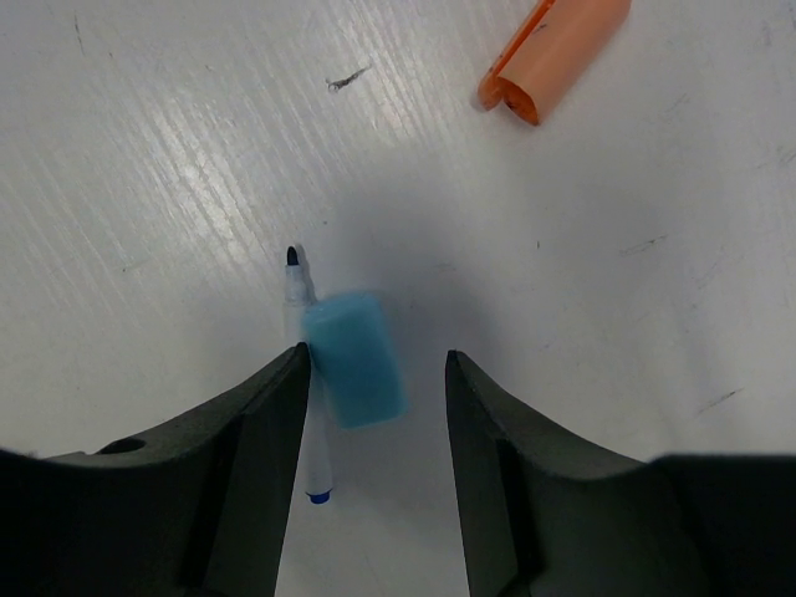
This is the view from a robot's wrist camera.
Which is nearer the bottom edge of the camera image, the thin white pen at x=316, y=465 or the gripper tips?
The thin white pen at x=316, y=465.
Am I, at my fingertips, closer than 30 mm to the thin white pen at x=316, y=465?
Nope.
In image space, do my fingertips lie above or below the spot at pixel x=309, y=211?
Below.
